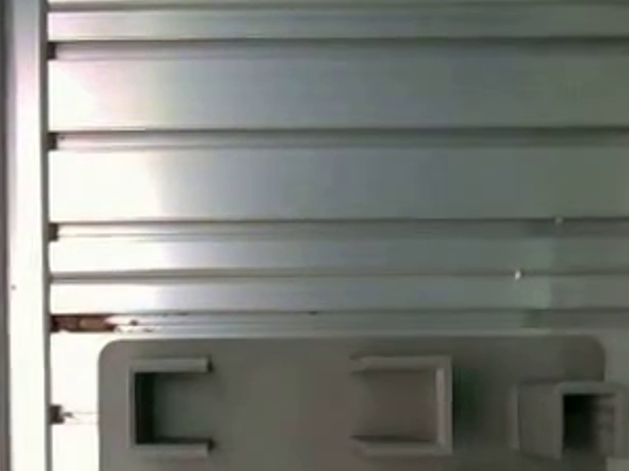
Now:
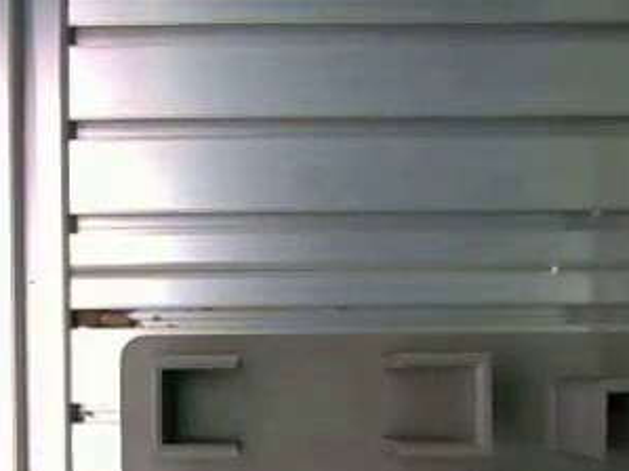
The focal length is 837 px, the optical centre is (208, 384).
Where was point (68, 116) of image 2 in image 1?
[48, 127]
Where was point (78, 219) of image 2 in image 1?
[58, 227]
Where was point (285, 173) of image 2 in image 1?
[261, 182]
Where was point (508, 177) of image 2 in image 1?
[472, 186]
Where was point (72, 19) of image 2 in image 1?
[51, 34]
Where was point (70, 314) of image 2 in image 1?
[50, 318]
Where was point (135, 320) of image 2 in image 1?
[113, 325]
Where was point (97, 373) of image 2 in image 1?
[76, 376]
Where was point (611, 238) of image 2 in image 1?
[572, 245]
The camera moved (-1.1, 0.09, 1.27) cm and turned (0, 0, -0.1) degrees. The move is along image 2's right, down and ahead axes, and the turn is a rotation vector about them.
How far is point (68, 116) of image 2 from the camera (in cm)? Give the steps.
In image 1: (48, 127)
Lens distortion: small
Without the rotation = (48, 127) rotated by (0, 0, 0.1) degrees = (48, 127)
Parallax in x = 48 - 68 = -20 px
Pixels from centre = 48 - 208 = -160 px
Depth = (focal length · move right - pixels from centre · move ahead) / parallax = (837 · (-1.1) - (-160) · 1.27) / (-20) = (-920.7 - (-203.2)) / (-20) = -717.5 / (-20) = 35.9 cm
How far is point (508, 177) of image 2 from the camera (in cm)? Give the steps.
In image 1: (472, 186)
Lens distortion: small
Without the rotation = (472, 186) rotated by (0, 0, 0.1) degrees = (472, 186)
Parallax in x = 472 - 508 = -36 px
Pixels from centre = 472 - 208 = 264 px
Depth = (focal length · move right - pixels from centre · move ahead) / parallax = (837 · (-1.1) - 264 · 1.27) / (-36) = (-920.7 - 335.28) / (-36) = -1255.98 / (-36) = 34.9 cm
